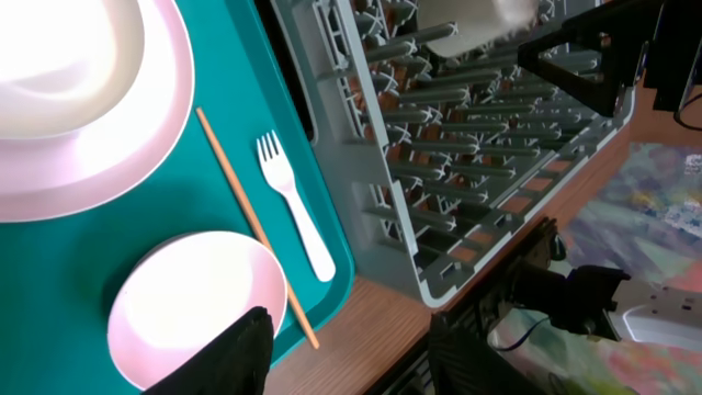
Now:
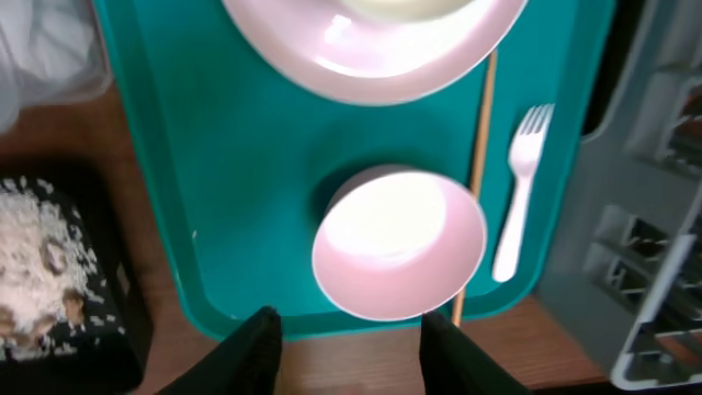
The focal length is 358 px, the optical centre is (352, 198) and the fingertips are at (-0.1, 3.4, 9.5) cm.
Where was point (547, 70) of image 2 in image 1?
[254, 104]
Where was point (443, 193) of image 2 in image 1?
[225, 241]
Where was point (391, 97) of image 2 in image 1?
[124, 185]
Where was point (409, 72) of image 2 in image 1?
[131, 156]
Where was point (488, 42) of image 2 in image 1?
[182, 105]
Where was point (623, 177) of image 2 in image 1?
[347, 159]
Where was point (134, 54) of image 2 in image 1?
out of view
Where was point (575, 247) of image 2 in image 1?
[357, 223]
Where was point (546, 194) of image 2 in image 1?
[316, 194]
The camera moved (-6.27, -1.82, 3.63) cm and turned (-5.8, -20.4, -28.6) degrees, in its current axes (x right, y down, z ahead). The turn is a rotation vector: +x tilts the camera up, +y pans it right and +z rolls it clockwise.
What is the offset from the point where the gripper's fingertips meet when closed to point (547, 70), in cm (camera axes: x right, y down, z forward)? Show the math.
Same point in image 1: (254, 104)
Lens distortion: small
Without the rotation = (254, 104) rotated by (5.8, 20.4, 28.6) degrees = (445, 61)
Parallax in x = 445 - 547 = -102 px
Pixels from centre = 445 - 352 = 93 px
Depth = (focal length * move right - pixels from centre * move ahead) / parallax = (358 * (-6.27) - 93 * 3.63) / (-102) = (-2244.66 - 337.59) / (-102) = -2582.25 / (-102) = 25.3 cm
Right of the camera ~ 14.0 cm
Down from the camera ~ -9.2 cm
From the fingertips = (right, down, depth) - fingertips = (14.0, -9.2, 25.3) - (-0.1, 3.4, 9.5) = (14.1, -12.6, 15.8) cm
If I closed now, would that point be between the fingertips? no
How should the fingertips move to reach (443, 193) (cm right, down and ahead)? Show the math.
Same point in image 1: (225, 241)
Lens distortion: small
Without the rotation = (225, 241) rotated by (5.8, 20.4, 28.6) degrees = (357, 173)
Parallax in x = 357 - 443 = -86 px
Pixels from centre = 357 - 352 = 5 px
Depth = (focal length * move right - pixels from centre * move ahead) / parallax = (358 * (-6.27) - 5 * 3.63) / (-86) = (-2244.66 - 18.15) / (-86) = -2262.81 / (-86) = 26.3 cm
Right of the camera = (x - centre x) * depth / focal length = (443 - 352) * 26.3 / 358 = 6.7 cm
Down from the camera = (y - centre y) * depth / focal length = (193 - 198) * 26.3 / 358 = -0.4 cm
From the fingertips = (right, down, depth) - fingertips = (6.7, -0.4, 26.3) - (-0.1, 3.4, 9.5) = (6.8, -3.8, 16.8) cm
If I closed now, would that point be between the fingertips? no
